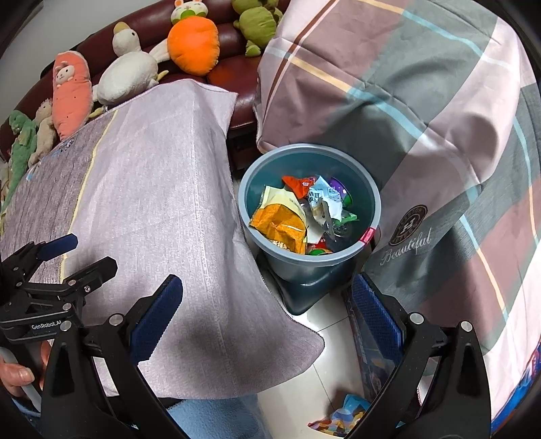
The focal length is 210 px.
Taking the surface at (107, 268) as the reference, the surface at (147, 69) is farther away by 40.6 centimeters.
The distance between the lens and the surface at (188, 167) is 28.1 centimeters.
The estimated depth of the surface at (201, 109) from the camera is 39.6 centimeters.
